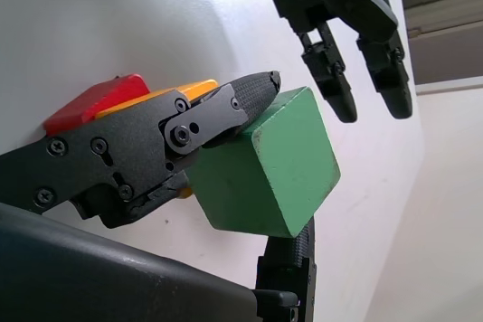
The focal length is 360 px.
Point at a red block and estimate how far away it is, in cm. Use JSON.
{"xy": [106, 94], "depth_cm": 18.9}
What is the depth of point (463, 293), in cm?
68.9
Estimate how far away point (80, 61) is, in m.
0.23
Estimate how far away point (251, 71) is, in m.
0.35
